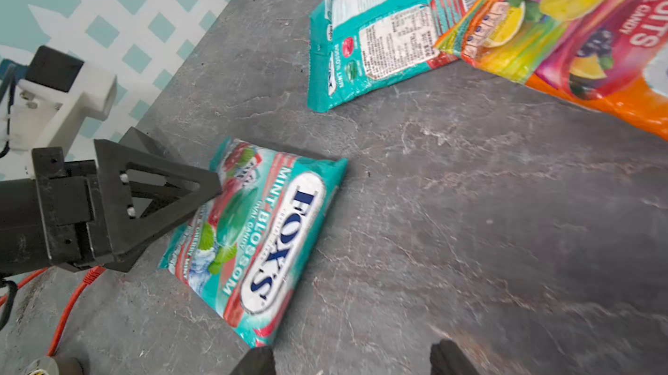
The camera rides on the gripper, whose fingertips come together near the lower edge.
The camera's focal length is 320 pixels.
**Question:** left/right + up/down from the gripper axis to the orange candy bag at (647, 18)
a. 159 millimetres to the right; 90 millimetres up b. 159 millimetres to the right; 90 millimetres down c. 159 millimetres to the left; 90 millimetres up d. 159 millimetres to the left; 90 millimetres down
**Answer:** a

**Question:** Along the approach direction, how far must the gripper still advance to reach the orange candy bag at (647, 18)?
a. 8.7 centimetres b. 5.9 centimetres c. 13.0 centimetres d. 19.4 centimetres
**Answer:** c

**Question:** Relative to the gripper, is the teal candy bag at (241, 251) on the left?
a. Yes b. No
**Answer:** a

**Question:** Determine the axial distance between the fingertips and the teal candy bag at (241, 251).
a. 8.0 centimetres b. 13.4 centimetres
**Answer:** b

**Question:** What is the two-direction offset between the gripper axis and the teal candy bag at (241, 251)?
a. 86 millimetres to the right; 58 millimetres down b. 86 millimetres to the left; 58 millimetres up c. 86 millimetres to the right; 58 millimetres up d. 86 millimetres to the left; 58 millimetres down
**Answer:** d

